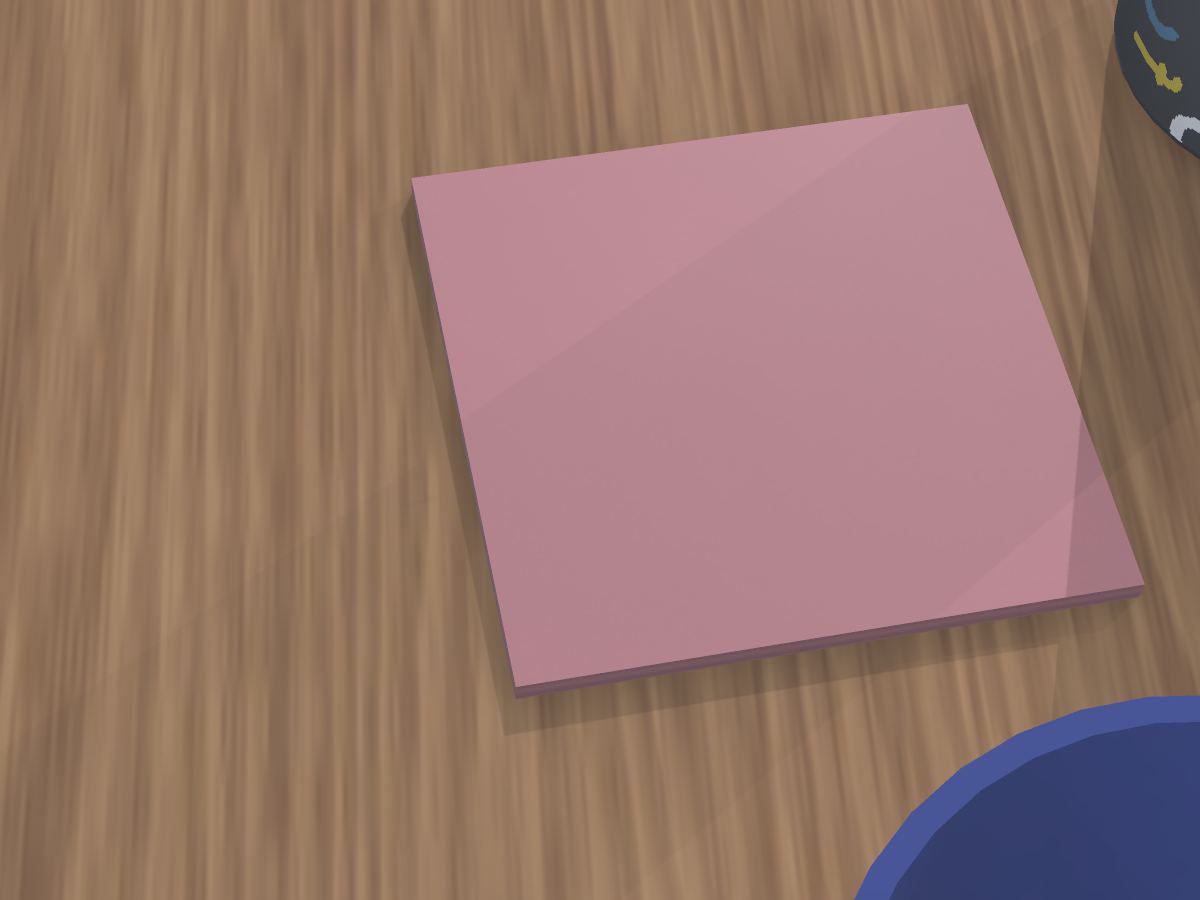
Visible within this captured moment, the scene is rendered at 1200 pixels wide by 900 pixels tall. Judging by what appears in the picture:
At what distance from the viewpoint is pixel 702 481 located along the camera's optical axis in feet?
1.215

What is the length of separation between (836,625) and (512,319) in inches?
2.84

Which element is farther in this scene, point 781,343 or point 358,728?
point 781,343

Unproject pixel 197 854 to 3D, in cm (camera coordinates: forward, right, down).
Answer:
(33.9, -5.6, 5.6)

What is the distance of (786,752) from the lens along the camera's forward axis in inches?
13.80

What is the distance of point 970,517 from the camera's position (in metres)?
0.369

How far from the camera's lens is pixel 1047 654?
0.361m

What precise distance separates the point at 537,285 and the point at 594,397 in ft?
0.076

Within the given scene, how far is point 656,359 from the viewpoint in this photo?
1.254 feet

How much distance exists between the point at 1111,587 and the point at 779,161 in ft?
0.302

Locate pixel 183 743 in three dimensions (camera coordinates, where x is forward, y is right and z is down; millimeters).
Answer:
(348, -59, 42)

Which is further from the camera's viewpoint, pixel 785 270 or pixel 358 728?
pixel 785 270

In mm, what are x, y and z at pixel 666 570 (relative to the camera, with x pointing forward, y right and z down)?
(362, 10, 18)

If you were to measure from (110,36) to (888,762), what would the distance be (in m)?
0.183

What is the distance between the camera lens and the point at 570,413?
0.376m

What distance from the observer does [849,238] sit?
397 mm

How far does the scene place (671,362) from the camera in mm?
382

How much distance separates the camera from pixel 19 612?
35.8 cm

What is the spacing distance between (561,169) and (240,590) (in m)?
0.091

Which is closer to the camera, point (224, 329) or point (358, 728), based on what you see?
point (358, 728)
